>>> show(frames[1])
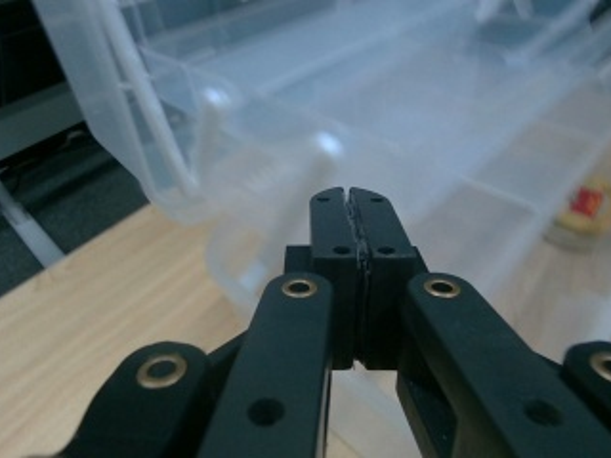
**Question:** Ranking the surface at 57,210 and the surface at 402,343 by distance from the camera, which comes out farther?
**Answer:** the surface at 57,210

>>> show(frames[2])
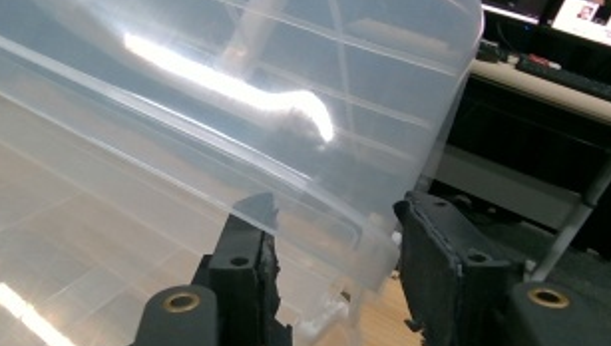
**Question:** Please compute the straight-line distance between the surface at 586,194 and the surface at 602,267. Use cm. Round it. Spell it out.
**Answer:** sixty-five centimetres

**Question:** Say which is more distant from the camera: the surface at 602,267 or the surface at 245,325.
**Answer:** the surface at 602,267

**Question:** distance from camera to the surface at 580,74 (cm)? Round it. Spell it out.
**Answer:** one hundred forty centimetres

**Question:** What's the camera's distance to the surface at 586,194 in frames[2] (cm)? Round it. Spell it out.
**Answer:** one hundred forty-three centimetres

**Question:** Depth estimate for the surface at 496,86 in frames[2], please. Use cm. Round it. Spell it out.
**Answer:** one hundred six centimetres

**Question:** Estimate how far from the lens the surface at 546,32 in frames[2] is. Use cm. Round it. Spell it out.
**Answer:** one hundred thirty-seven centimetres

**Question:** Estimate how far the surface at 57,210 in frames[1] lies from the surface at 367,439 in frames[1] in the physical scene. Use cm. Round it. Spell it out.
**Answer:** one hundred sixty-four centimetres

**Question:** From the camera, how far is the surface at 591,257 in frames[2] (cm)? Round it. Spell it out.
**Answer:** one hundred ninety-one centimetres

